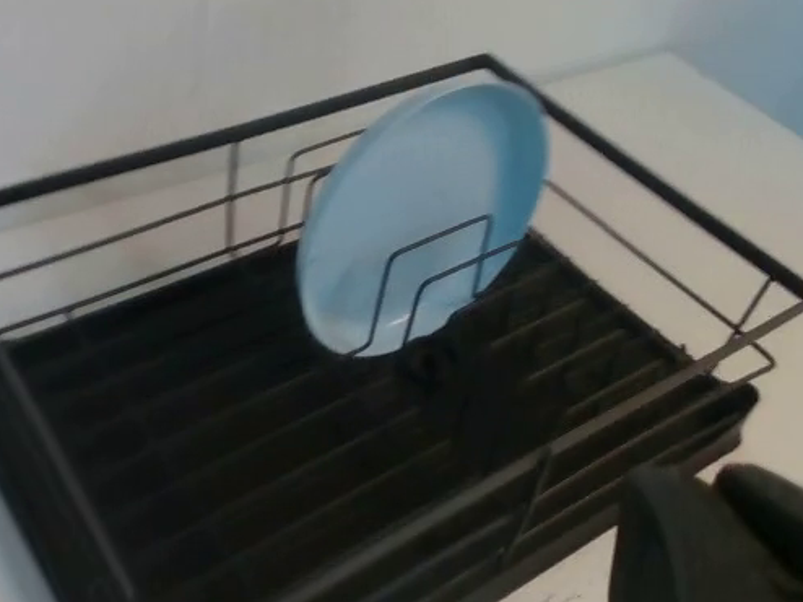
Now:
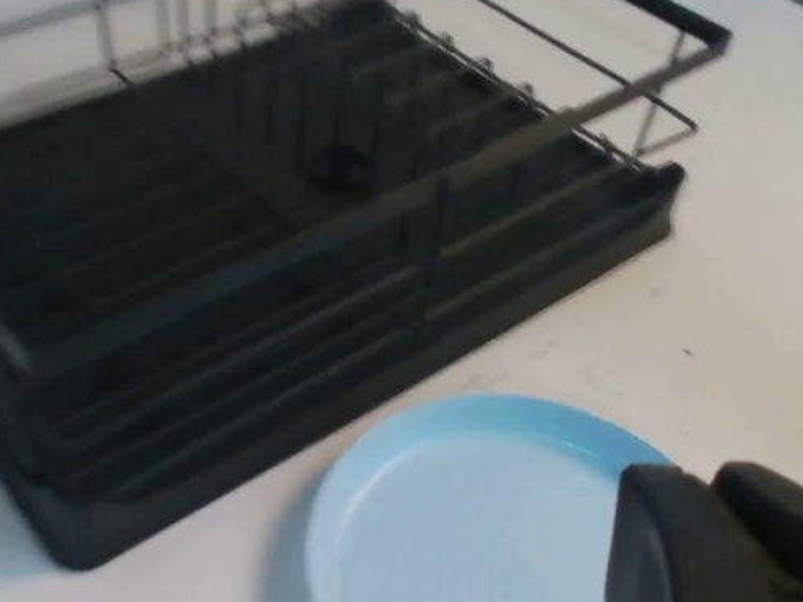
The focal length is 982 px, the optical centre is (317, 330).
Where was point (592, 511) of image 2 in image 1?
out of view
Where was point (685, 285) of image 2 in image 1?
hidden
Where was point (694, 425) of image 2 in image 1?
out of view
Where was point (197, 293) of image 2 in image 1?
[330, 574]
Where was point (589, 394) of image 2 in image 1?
out of view
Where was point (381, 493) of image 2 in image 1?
out of view
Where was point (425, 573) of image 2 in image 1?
out of view
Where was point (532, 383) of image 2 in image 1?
out of view
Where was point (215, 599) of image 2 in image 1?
out of view
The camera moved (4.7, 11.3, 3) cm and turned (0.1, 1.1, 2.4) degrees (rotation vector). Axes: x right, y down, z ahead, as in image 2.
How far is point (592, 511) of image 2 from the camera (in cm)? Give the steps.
In image 1: out of view, so can't triangulate
Depth ≈ 43.1 cm
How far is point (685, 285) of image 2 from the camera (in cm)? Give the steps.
In image 1: hidden, so can't triangulate
Depth ≈ 54.6 cm
